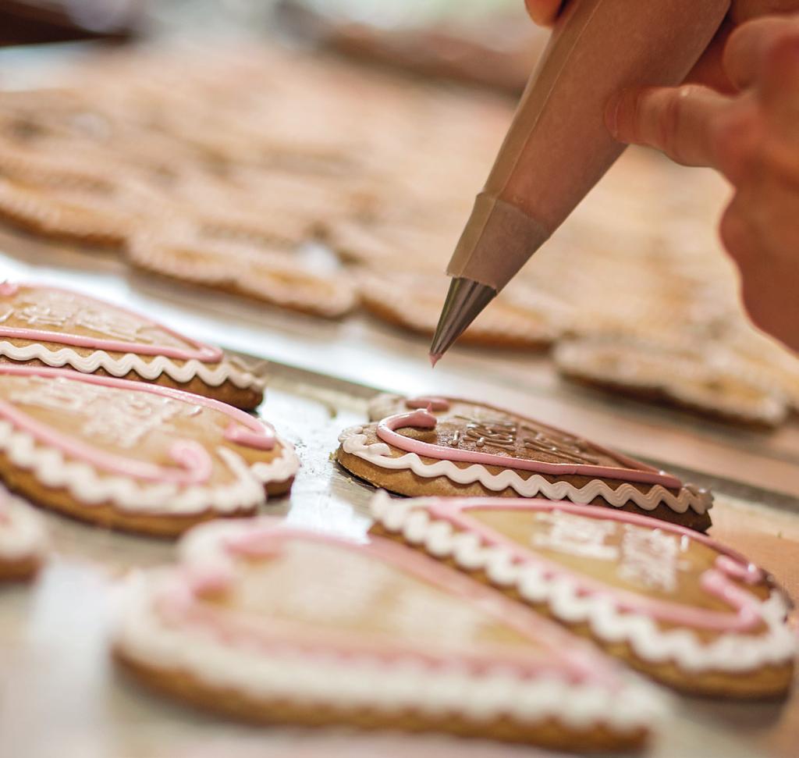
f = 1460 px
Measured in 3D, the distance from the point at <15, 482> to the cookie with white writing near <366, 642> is 8.7 cm.
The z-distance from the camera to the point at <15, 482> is 29.6 cm.
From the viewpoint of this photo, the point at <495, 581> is 29.2 cm away.
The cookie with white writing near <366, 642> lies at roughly 25.4 cm from the camera.
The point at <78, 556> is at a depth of 28.2 cm.
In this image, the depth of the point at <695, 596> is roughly 29.8 cm.
